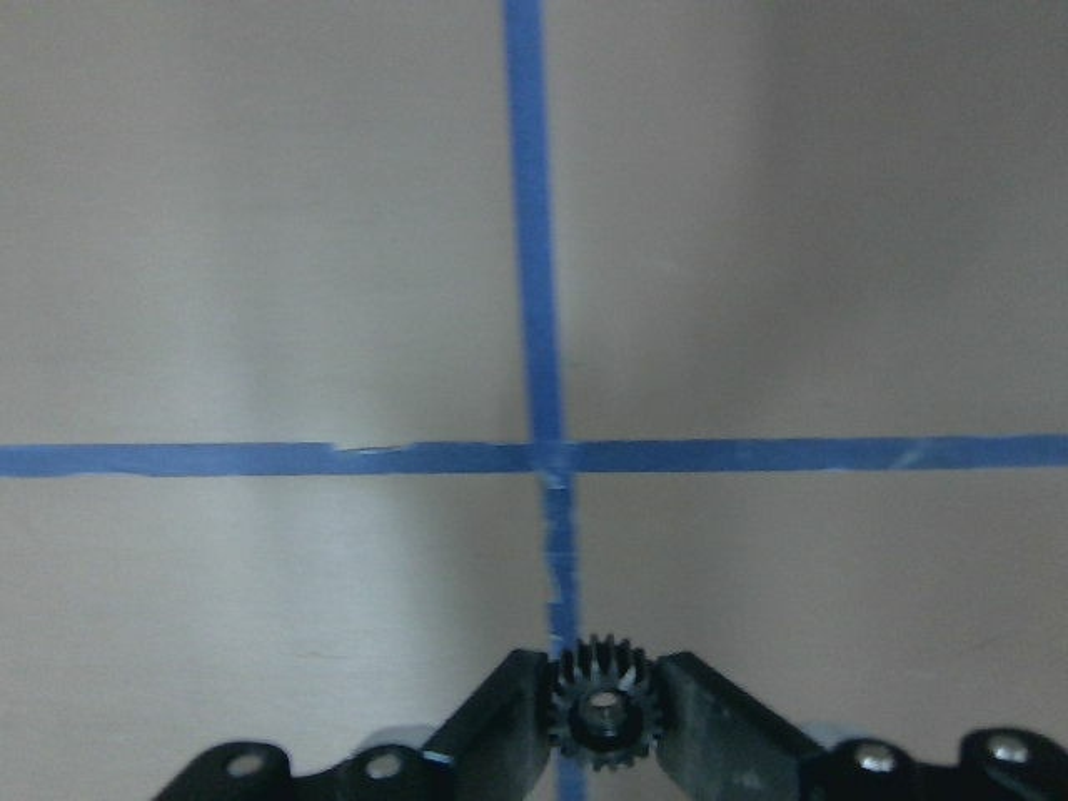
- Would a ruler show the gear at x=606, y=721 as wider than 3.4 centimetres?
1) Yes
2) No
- 2) No
